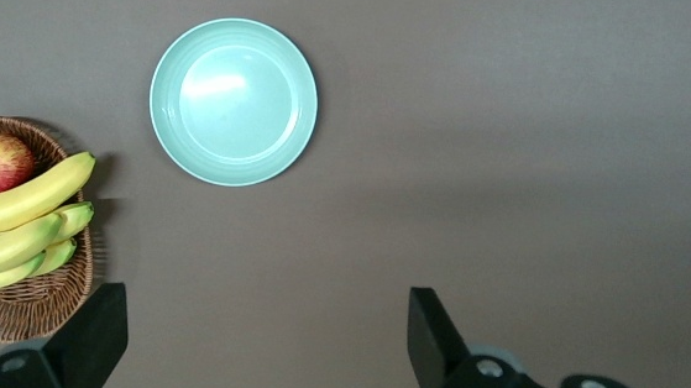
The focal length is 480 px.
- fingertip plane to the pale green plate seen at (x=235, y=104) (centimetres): 42.7
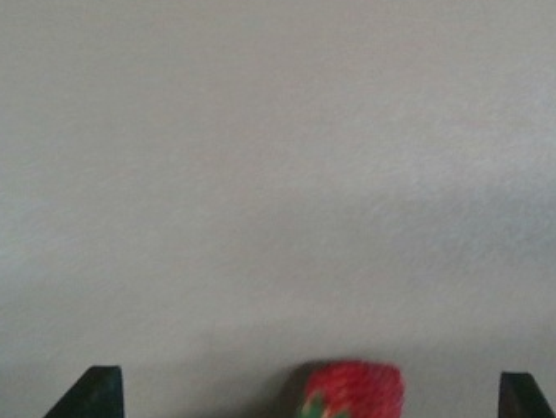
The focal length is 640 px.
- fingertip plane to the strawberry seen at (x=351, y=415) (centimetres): 1.8
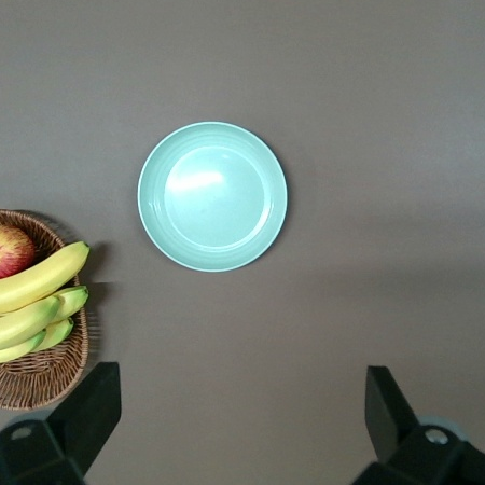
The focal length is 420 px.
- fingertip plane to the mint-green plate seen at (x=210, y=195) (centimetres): 41.5
